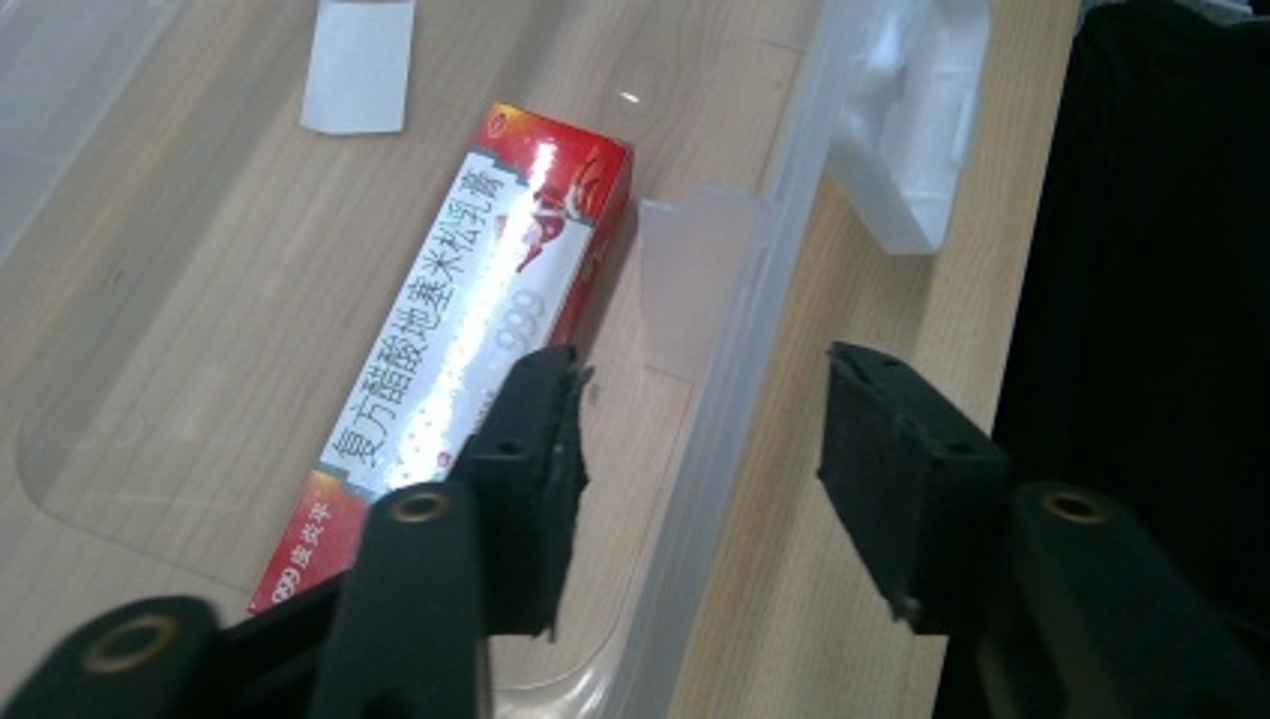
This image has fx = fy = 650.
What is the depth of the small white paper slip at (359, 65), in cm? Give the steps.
Actual size ≈ 3.1 cm
Edge pixels: (313, 61), (405, 70)
Size in pixels = √((405 − 313)² + (70 − 61)²) = 92 px
Distance from the camera = focal length × actual size ÷ size in pixels = 650 × 3.1 ÷ 92 = 21.9 cm
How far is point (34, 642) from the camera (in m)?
0.168
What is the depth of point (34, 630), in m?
0.169
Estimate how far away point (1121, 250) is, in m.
0.224
